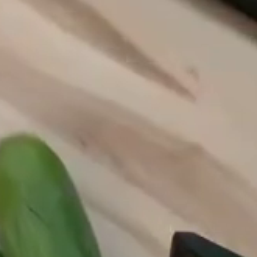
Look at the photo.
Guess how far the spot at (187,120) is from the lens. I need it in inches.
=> 9.5
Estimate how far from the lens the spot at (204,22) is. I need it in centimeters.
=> 25.6
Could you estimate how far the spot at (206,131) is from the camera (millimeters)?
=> 242
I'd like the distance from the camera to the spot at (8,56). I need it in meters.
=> 0.238
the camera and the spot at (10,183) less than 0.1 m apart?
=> Nope.
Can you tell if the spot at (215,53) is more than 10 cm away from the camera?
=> Yep.
